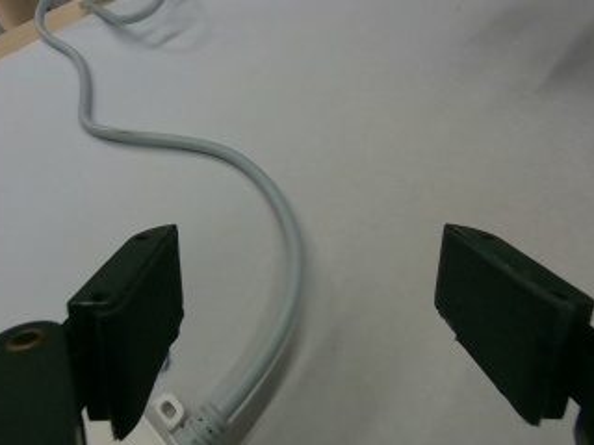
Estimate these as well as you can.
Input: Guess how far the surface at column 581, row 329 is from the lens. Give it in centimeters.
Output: ~6.9 centimeters
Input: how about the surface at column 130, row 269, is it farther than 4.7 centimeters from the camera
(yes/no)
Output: Yes
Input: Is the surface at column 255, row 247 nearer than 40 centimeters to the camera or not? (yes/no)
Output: Yes
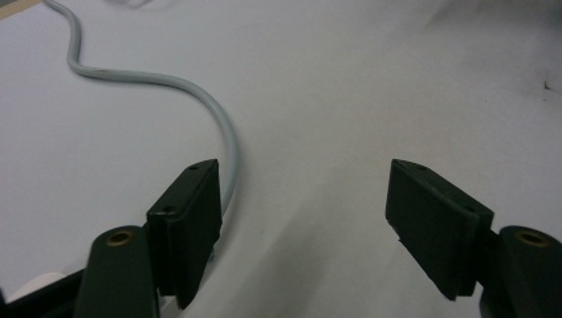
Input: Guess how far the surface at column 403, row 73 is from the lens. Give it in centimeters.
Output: ~22.2 centimeters
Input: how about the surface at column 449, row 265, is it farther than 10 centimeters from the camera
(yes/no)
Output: No
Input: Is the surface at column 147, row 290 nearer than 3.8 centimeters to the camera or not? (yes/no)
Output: No
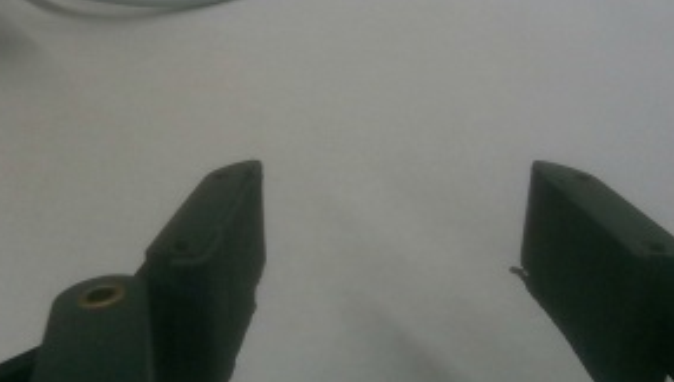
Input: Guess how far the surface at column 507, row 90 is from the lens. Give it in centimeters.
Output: ~21.2 centimeters
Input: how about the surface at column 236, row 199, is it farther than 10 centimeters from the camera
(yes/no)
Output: No
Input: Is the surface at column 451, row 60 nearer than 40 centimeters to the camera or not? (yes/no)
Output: Yes
